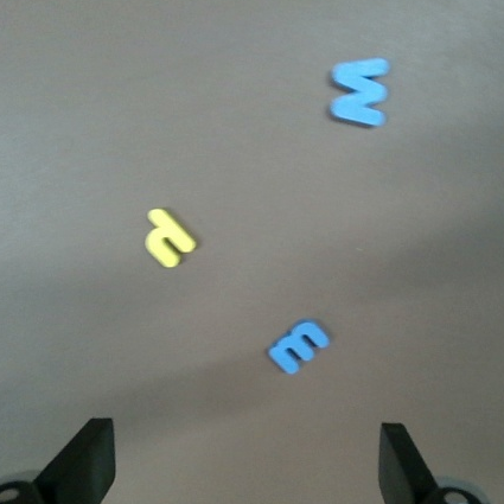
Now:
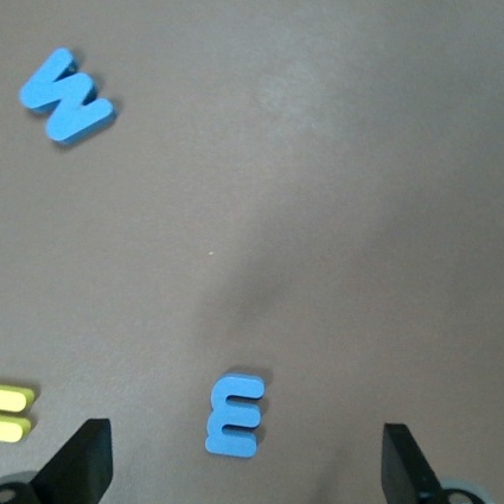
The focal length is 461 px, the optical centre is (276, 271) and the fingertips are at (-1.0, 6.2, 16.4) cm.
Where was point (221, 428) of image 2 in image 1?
[285, 348]
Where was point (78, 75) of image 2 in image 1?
[379, 86]
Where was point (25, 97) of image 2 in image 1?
[337, 71]
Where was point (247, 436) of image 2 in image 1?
[295, 361]
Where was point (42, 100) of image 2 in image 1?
[346, 81]
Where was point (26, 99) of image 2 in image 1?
[338, 72]
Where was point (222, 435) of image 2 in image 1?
[282, 352]
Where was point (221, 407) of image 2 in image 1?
[295, 337]
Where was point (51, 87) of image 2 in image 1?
[358, 78]
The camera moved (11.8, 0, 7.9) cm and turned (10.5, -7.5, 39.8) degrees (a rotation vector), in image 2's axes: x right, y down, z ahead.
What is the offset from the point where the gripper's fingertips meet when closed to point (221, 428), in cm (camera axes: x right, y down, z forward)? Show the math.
Same point in image 1: (285, 348)
Lens distortion: small
Without the rotation = (285, 348) rotated by (-10.5, 7.5, -39.8) degrees = (423, 387)
Parallax in x = 423 - 221 = 202 px
Pixels from centre = 423 - 276 = 147 px
Depth = (focal length · move right - pixels from centre · move ahead) / parallax = (461 · 11.8 - 147 · 7.9) / 202 = (5439.8 - 1161.3) / 202 = 4278.5 / 202 = 21.2 cm
Right of the camera = (x - centre x) · depth / focal length = (221 - 276) · 21.2 / 461 = -2.5 cm
Down from the camera = (y - centre y) · depth / focal length = (428 - 271) · 21.2 / 461 = 7.2 cm
Offset = (right, down, depth) - fingertips = (-2.5, 7.2, 21.2) - (-1.0, 6.2, 16.4) = (-1.5, 1.0, 4.8) cm
Between the fingers? no
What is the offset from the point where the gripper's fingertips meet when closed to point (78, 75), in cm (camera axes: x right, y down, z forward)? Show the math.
Same point in image 1: (379, 86)
Lens distortion: small
Without the rotation = (379, 86) rotated by (-10.5, 7.5, -39.8) degrees = (320, 129)
Parallax in x = 320 - 78 = 242 px
Pixels from centre = 320 - 276 = 44 px
Depth = (focal length · move right - pixels from centre · move ahead) / parallax = (461 · 11.8 - 44 · 7.9) / 242 = (5439.8 - 347.6) / 242 = 5092.2 / 242 = 21.0 cm
Right of the camera = (x - centre x) · depth / focal length = (78 - 276) · 21.0 / 461 = -9.0 cm
Down from the camera = (y - centre y) · depth / focal length = (75 - 271) · 21.0 / 461 = -8.9 cm
Offset = (right, down, depth) - fingertips = (-9.0, -8.9, 21.0) - (-1.0, 6.2, 16.4) = (-8.0, -15.1, 4.6) cm
Between the fingers? no
